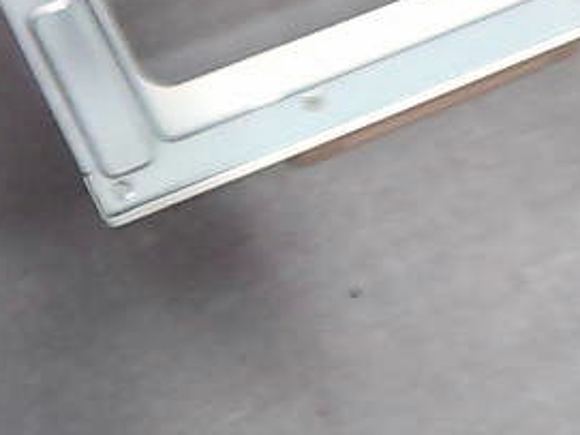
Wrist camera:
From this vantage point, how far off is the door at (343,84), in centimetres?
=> 36.7 centimetres.
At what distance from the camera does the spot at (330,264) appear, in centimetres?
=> 38.8 centimetres.
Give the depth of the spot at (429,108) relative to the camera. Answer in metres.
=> 0.414 metres.
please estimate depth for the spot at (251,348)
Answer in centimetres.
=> 37.4 centimetres.
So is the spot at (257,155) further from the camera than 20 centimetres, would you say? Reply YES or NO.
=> YES.
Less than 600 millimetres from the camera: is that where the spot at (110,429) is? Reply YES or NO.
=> YES.
